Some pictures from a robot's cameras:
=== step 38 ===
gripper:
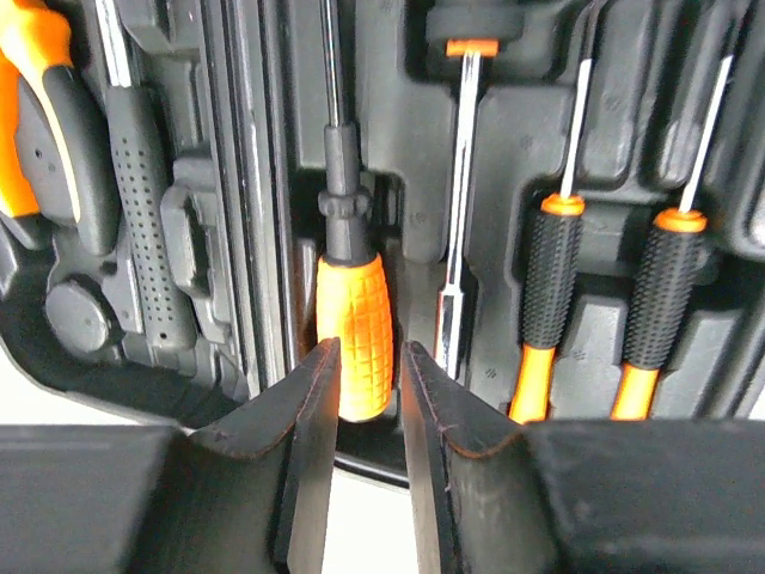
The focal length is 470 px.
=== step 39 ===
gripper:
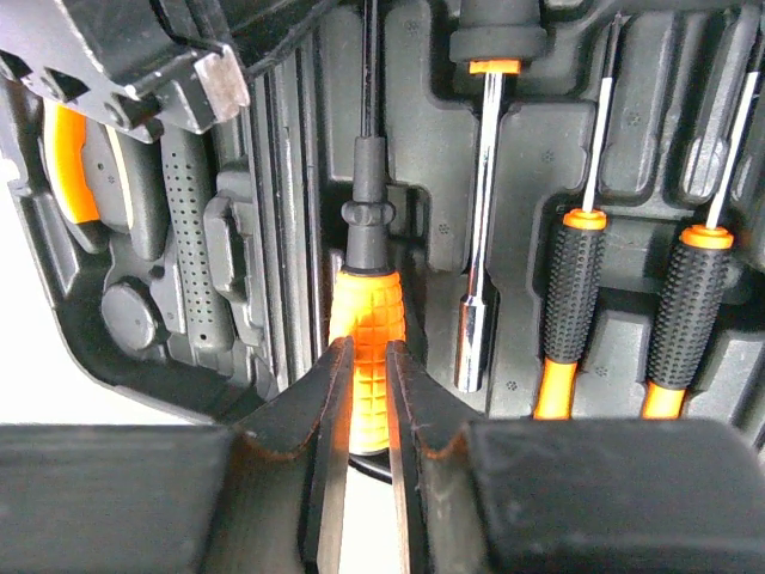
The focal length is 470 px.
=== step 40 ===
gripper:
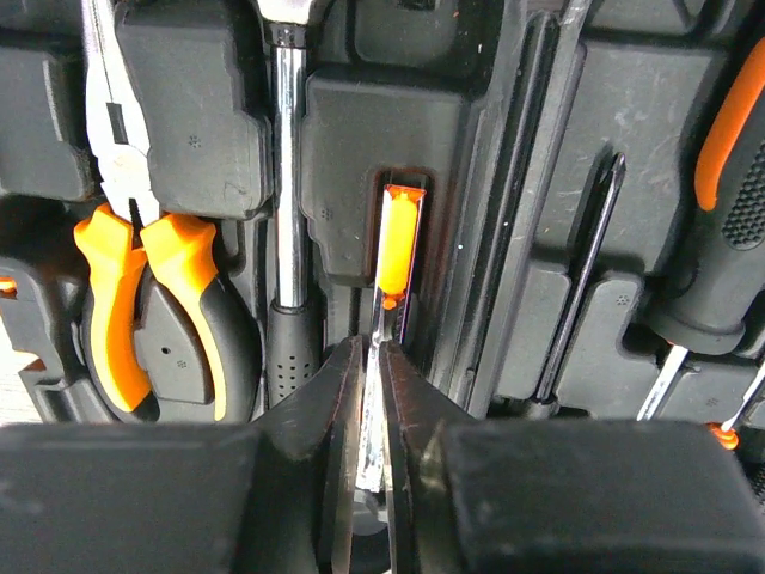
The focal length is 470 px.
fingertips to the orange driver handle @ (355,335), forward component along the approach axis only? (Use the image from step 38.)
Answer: 0.005 m
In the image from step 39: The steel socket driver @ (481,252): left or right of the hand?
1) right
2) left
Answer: 1
